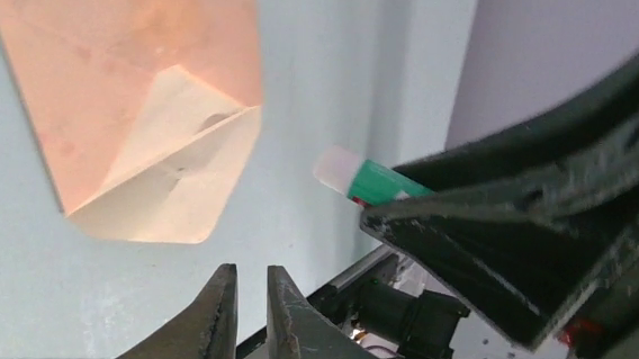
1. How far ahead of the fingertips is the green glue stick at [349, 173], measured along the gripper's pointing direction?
About 6.0 centimeters, forward only.
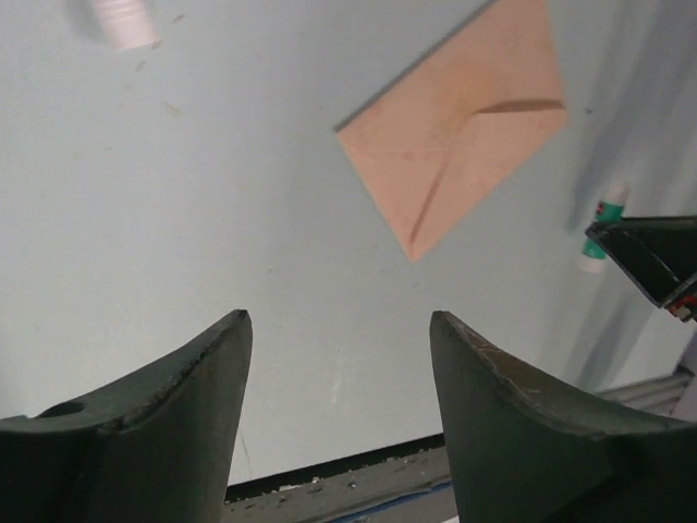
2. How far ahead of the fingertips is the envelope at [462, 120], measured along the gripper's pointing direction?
About 17.8 centimeters, forward only.
